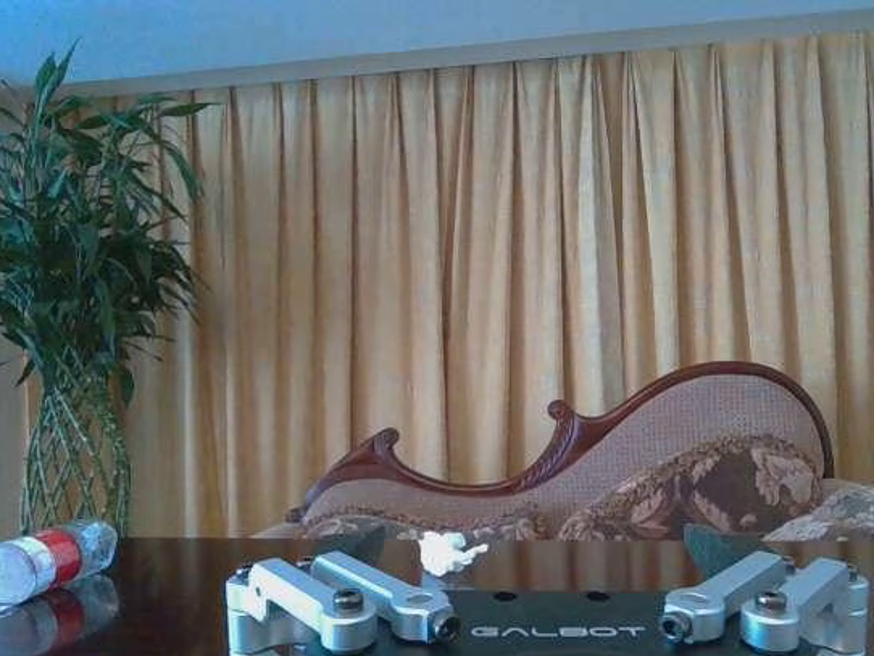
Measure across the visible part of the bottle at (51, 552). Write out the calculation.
True span ≈ 5.8 cm
Edges: (45, 531), (61, 585)
Span in the image = √((61 - 45)² + (585 - 531)²) = 56 px
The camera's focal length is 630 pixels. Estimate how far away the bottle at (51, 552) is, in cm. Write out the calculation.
Distance = focal length × true span / span in the image = 630 × 5.8 / 56 = 65.2 cm
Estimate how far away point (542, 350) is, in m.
2.532
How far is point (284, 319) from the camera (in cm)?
267.1
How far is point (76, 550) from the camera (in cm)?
65.9
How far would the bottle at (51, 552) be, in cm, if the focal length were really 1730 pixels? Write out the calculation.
Distance = focal length × true span / span in the image = 1730 × 5.8 / 56 = 179.2 cm
